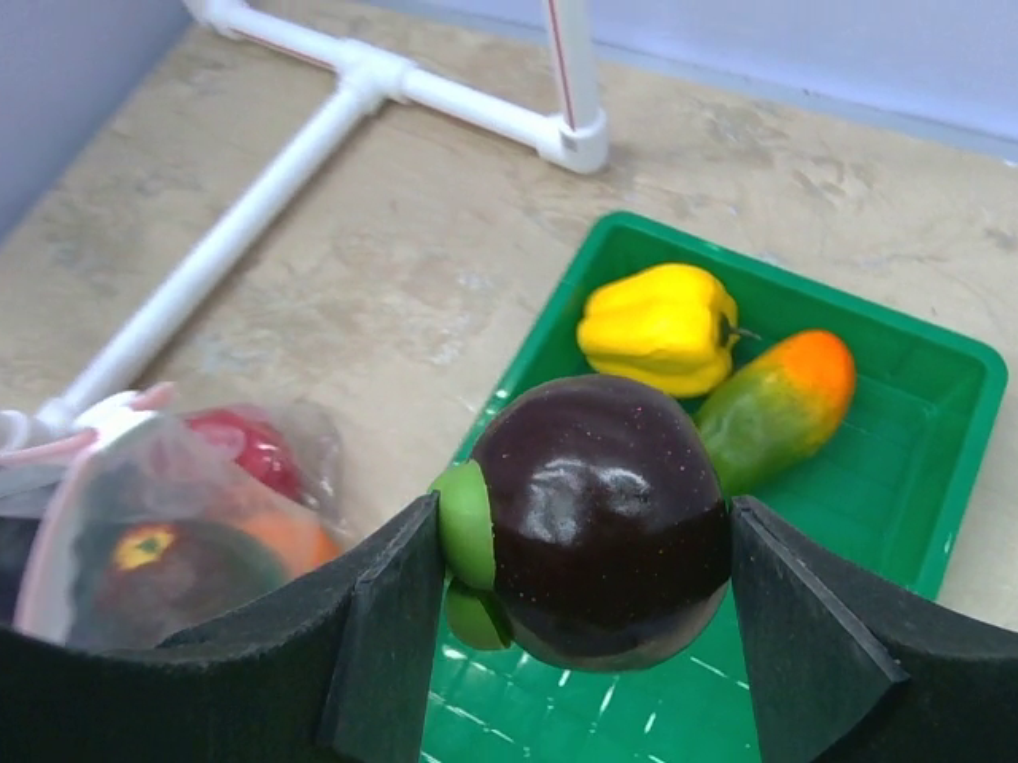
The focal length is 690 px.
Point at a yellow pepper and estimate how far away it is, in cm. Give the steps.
Position in the image: (659, 334)
Edges: (589, 300), (731, 347)
Apparent size = sqrt((731 - 589)^2 + (347 - 300)^2) = 150 px
Physical size ≈ 8.8 cm
Depth = focal length * physical size / apparent size = 690 * 8.8 / 150 = 40.5 cm
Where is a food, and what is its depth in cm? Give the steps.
Position in the image: (767, 420)
Edges: (753, 363), (807, 456)
Apparent size = sqrt((807 - 753)^2 + (456 - 363)^2) = 108 px
Physical size ≈ 5.8 cm
Depth = focal length * physical size / apparent size = 690 * 5.8 / 108 = 37.1 cm
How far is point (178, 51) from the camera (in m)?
0.60
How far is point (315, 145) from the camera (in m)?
0.52
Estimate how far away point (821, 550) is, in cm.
10.5
